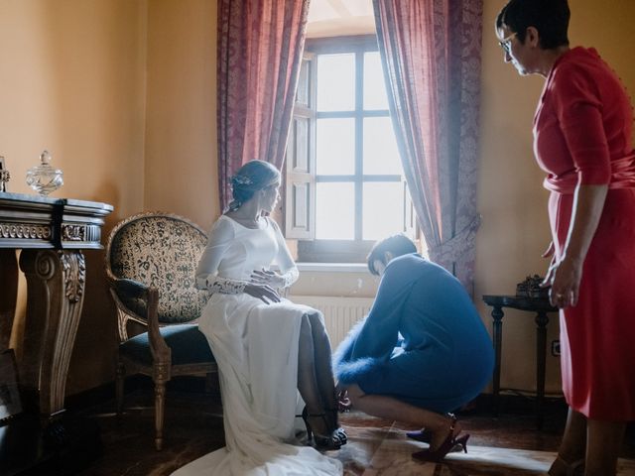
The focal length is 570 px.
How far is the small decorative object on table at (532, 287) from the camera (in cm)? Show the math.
Opposite edges: (516, 288), (548, 288)
Physical size ≈ 17.7 cm
Size in pixels = 548 − 516 = 32 px
Distance from the camera = focal length × physical size / size in pixels = 570 × 17.7 / 32 = 315.3 cm
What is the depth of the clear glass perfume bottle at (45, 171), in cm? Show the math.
Opposite edges: (41, 153), (63, 185)
Physical size ≈ 16.7 cm
Size in pixels = √((63 − 41)² + (185 − 153)²) = 39 px
Distance from the camera = focal length × physical size / size in pixels = 570 × 16.7 / 39 = 244.1 cm
